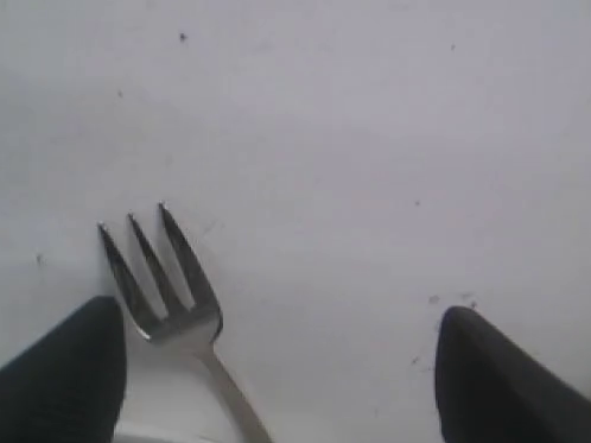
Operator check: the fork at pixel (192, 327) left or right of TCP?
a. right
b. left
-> b
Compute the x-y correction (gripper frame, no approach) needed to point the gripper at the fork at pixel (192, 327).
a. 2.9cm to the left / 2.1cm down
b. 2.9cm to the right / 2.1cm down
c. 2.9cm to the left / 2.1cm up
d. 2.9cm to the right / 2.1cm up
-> a
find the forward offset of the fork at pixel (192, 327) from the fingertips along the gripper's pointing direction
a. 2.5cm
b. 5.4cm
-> b
